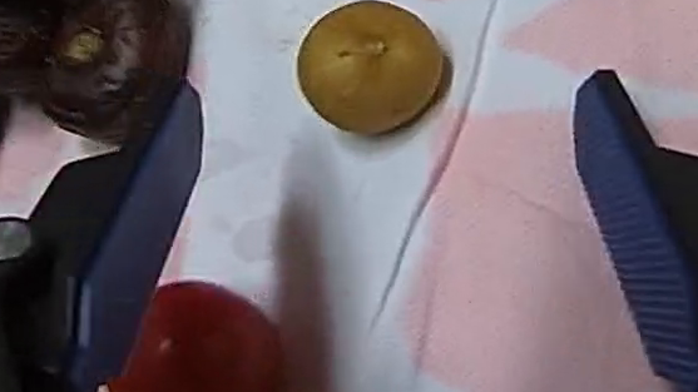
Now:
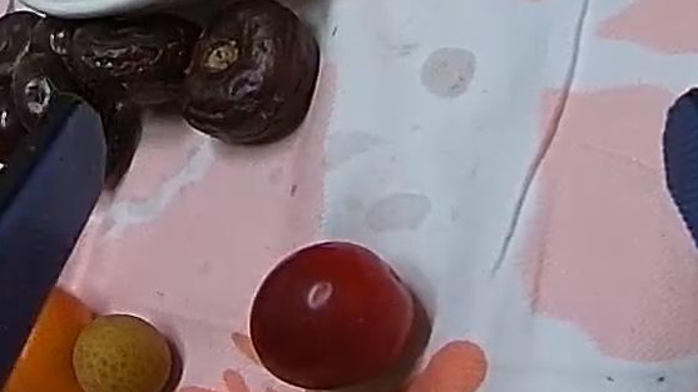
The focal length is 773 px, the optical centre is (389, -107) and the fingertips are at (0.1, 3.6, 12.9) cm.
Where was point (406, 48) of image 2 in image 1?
[286, 44]
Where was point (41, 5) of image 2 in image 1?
out of view
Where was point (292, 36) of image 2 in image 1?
[160, 26]
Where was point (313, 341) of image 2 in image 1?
[175, 384]
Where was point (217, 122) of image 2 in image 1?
[78, 121]
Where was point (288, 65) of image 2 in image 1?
[154, 60]
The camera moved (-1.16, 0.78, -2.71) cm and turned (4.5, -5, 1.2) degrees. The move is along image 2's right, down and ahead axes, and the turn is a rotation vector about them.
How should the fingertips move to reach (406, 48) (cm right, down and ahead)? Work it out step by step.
Match in image 1: (286, 44)
Lens distortion: small
Corrected for the turn = (286, 44) rotated by (-4.5, 5, -1.2) degrees = (357, 108)
Parallax in y = 108 - 48 = 60 px
Pixels from centre = 108 - (-107) = 215 px
Depth = (focal length * move down - pixels from centre * move ahead) / parallax = (773 * 0.78 - 215 * (-2.71)) / 60 = (602.94 - (-582.65)) / 60 = 1185.59 / 60 = 19.8 cm
Right of the camera = (x - centre x) * depth / focal length = (406 - 389) * 19.8 / 773 = 0.4 cm
Down from the camera = (y - centre y) * depth / focal length = (48 - (-107)) * 19.8 / 773 = 4.0 cm
From the fingertips = (right, down, depth) - fingertips = (0.4, 4.0, 19.8) - (0.1, 3.6, 12.9) = (0.3, 0.4, 6.9) cm
Between the fingers? no
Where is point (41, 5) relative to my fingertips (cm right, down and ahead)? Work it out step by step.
Match in image 1: out of view, so can't triangulate
Depth ≈ 23.5 cm
Right of the camera ≈ -11.5 cm
Down from the camera ≈ 3.7 cm
From the fingertips = (right, down, depth) - fingertips = (-11.5, 3.7, 23.5) - (0.1, 3.6, 12.9) = (-11.6, 0.1, 10.6) cm
Between the fingers? no
